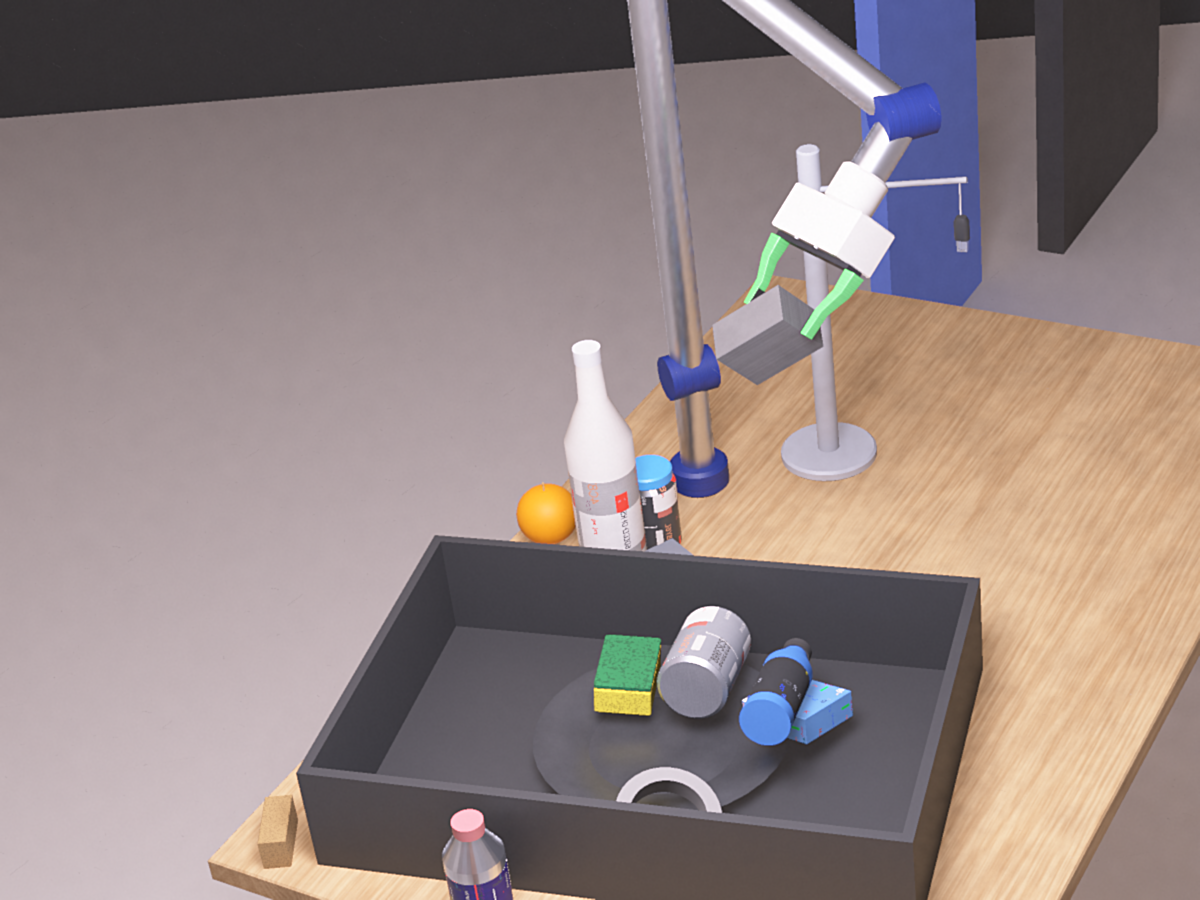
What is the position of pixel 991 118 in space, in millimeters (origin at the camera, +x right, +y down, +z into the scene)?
(855, -724, 5084)

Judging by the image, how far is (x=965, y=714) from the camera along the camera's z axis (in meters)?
2.344

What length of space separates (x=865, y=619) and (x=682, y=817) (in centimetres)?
40.4

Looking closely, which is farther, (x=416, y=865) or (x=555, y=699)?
(x=555, y=699)

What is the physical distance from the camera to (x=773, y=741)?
226.8 centimetres

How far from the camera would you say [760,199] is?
488.4 cm

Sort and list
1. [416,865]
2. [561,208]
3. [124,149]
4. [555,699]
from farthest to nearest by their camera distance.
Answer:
[124,149]
[561,208]
[555,699]
[416,865]

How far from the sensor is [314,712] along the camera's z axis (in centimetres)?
360.0

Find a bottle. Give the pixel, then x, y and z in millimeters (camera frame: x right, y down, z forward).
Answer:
(475, 861), at (-115, 379, 2142)

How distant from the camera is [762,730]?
7.438ft

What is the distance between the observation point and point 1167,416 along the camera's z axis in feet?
9.232

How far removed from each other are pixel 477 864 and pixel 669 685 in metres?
0.326

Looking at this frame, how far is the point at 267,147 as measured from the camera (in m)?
5.383

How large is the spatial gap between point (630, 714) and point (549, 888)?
26.4 cm

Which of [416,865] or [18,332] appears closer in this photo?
[416,865]

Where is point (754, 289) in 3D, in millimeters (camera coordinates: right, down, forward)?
(160, -166, 2414)

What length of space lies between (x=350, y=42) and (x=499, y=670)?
3271 millimetres

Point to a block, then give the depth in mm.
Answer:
[765,336], 2343 mm

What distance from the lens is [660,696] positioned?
246.2 centimetres
